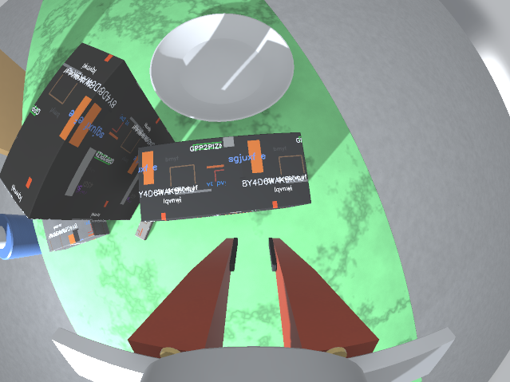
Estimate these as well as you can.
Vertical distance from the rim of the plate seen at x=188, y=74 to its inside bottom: 28 mm
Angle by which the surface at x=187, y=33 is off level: 34°
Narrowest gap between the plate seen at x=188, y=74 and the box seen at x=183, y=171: 51 mm
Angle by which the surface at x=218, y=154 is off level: 0°
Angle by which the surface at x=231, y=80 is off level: 0°
